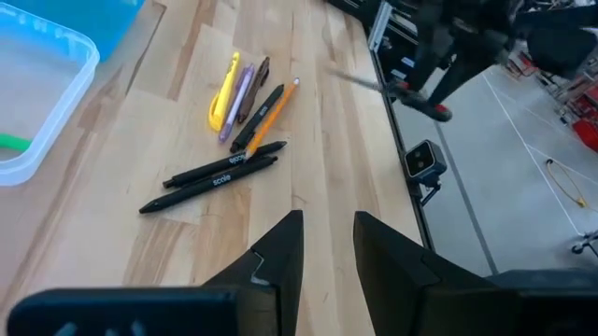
### What vertical jog, in the tool frame, puts the fingertips in line with the purple pen at pixel (248, 71)?
You need 0.043 m up.

### Where is the green marker left-right relative to the gripper fingers, and how far?
That's 0.216 m left.

### How far are the tips of the gripper jaws from the yellow pencil at pixel (258, 138)?
I'd put it at 0.233 m.

### Along the approach axis, how far is the green marker ahead of the jaws?
0.113 m forward.

